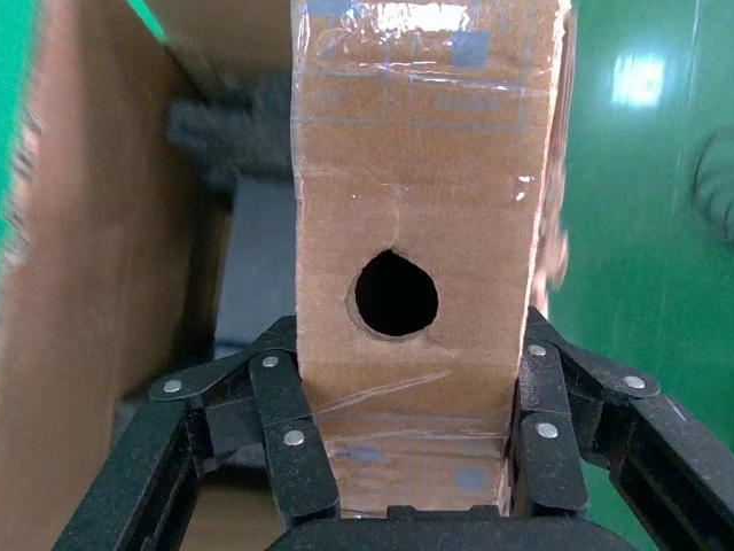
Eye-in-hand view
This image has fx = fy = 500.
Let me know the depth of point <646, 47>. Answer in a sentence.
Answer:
Point <646, 47> sits about 47.2cm away.
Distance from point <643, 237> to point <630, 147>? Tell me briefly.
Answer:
approx 8.9cm
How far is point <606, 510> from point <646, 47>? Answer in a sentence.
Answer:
It comes to 45.6cm.
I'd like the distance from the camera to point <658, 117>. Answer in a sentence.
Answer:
I'd estimate 47.7cm.
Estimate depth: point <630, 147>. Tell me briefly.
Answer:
47.7cm or so.
